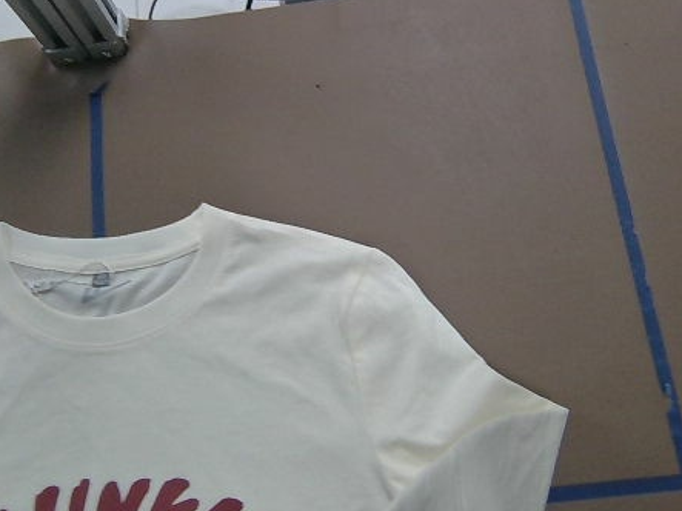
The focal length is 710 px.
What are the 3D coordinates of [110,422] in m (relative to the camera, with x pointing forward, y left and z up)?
(0.510, 0.166, -0.120)

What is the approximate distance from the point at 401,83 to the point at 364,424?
265mm

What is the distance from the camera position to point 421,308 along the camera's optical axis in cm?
52.4

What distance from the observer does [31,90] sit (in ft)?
1.890

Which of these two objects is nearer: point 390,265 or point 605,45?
point 390,265

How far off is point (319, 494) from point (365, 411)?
0.210ft

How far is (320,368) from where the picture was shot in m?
0.520

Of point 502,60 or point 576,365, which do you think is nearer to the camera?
point 576,365

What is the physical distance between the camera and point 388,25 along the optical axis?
0.581 metres

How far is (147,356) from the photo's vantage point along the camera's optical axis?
1.719 ft

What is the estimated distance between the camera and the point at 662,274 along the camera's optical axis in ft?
1.732

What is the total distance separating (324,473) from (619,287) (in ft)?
0.813

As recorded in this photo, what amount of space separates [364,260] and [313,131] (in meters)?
0.113

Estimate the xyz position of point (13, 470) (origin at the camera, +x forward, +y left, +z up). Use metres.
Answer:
(0.504, 0.234, -0.154)

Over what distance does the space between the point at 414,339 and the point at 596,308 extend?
0.131 metres

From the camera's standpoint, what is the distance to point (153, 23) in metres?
0.585

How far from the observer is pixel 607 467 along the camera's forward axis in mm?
500

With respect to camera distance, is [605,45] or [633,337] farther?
[605,45]

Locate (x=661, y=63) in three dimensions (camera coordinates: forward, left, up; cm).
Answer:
(56.5, -24.9, 15.0)

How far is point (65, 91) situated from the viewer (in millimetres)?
575

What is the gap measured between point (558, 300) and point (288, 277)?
19.6 centimetres
